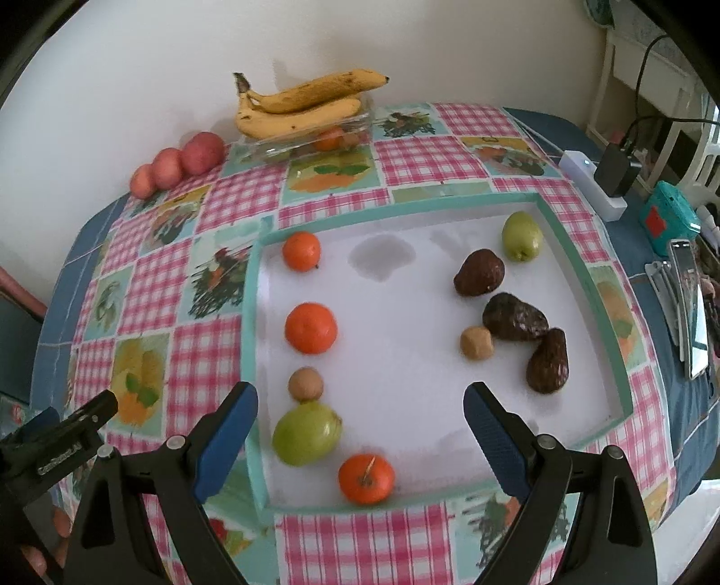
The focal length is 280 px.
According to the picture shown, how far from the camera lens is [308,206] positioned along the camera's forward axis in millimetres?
287

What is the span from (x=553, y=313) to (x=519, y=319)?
0.061 m

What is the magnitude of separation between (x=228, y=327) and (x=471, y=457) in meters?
0.234

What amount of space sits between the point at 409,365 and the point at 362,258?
10.5cm

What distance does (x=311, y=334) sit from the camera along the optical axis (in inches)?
7.57

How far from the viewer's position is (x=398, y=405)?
190 millimetres

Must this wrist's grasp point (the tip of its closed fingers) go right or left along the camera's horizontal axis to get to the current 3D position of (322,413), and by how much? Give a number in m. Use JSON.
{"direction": "left", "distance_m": 0.024}

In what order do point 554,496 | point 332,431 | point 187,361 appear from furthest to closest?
point 187,361 → point 332,431 → point 554,496

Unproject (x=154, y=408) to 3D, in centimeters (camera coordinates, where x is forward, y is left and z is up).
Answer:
(21.3, 20.9, -10.2)

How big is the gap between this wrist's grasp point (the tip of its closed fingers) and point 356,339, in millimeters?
88

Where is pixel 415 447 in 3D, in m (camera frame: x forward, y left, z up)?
(0.175, -0.040, -0.098)

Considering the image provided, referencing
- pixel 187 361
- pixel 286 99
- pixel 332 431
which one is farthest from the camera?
pixel 286 99

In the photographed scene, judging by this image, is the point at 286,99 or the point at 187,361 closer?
the point at 187,361

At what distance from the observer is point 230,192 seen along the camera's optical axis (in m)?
0.330

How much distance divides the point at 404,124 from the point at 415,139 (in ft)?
0.169

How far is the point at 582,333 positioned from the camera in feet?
0.608

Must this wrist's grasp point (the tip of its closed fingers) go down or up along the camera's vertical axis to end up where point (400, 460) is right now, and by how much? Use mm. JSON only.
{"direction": "down", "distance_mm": 70}

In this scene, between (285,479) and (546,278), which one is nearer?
(285,479)

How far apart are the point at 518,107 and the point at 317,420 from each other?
2.017ft

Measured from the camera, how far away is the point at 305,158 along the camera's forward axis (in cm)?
34.2

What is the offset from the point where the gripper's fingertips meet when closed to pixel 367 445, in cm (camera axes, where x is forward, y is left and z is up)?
(5.1, -0.5, -6.1)

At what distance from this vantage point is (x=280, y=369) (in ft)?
0.708

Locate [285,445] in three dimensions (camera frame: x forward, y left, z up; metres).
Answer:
(0.158, 0.047, -0.087)

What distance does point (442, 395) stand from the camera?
18.8 centimetres

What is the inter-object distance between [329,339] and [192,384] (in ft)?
0.480

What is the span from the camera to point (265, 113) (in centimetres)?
30.0

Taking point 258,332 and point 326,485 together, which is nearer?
point 326,485
